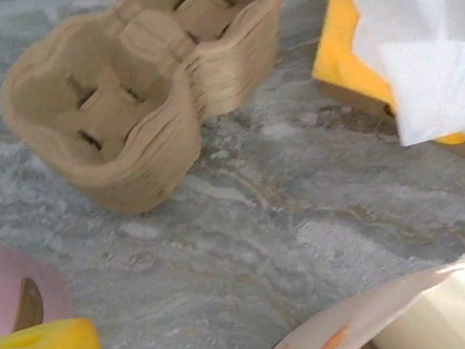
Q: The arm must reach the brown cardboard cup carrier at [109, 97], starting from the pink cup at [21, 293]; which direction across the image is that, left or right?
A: right
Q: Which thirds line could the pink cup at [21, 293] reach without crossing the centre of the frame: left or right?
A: left
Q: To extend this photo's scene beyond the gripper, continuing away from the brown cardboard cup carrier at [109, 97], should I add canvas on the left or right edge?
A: right
